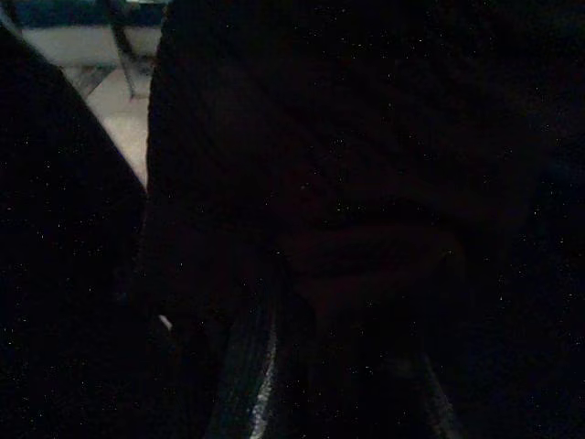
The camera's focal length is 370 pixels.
**Question:** Between pixel x=194, y=82 and pixel x=119, y=29, what's closest to the camera?
Options: pixel x=194, y=82 | pixel x=119, y=29
**Answer:** pixel x=194, y=82

**Question:** From this vantage point, how far off is pixel x=301, y=165?
Options: 36 mm | 72 mm
**Answer:** 72 mm

**Question:** Depth reading at pixel x=188, y=107?
Options: 71 mm | 37 mm
**Answer:** 71 mm

**Question:** So how far away from us is pixel x=209, y=211 in this picture?
Options: 163 mm | 80 mm
**Answer:** 80 mm

